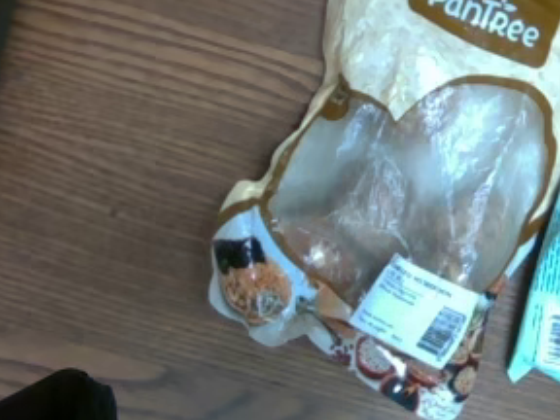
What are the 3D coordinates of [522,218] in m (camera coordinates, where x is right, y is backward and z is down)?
(0.112, -0.279, 0.004)

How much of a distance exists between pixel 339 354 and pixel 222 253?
6.9 centimetres

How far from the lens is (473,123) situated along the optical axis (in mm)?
269

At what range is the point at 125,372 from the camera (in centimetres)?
32.3

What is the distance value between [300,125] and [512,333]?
0.481 feet

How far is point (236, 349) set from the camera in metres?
0.32

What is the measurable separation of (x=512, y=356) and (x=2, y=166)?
0.26 metres

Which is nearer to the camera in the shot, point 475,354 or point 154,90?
point 475,354

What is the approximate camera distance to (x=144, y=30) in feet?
1.04

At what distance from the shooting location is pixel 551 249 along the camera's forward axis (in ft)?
0.90

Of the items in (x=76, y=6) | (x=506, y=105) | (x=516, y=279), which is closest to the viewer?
(x=506, y=105)

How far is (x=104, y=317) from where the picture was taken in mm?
324

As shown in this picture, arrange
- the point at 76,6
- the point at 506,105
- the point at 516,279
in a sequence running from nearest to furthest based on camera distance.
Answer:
the point at 506,105 → the point at 516,279 → the point at 76,6

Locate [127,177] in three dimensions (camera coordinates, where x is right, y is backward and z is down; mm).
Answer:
(-70, -320, -16)

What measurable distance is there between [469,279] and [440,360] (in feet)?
0.13

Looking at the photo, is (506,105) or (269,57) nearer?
(506,105)

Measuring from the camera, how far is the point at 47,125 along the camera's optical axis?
324 millimetres

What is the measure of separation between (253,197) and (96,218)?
0.274 feet

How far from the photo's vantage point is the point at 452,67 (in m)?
0.27

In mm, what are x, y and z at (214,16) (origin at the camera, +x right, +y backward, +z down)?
(-30, -313, -94)

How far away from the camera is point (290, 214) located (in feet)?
0.93

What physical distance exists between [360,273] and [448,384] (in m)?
0.07
